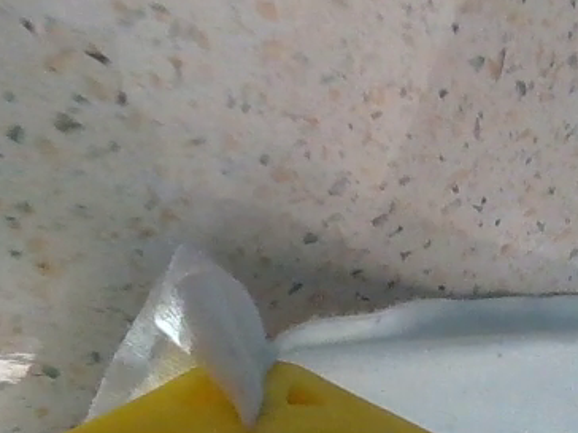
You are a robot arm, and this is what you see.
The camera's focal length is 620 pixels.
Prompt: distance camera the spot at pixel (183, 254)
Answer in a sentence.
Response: Its depth is about 11.1 centimetres.

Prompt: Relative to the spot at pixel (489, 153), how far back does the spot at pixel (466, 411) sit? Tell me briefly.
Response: Roughly 2.3 centimetres.

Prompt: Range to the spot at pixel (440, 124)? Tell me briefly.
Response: Somewhere near 12.7 centimetres.

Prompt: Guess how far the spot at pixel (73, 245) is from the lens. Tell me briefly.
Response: About 10.2 centimetres from the camera.

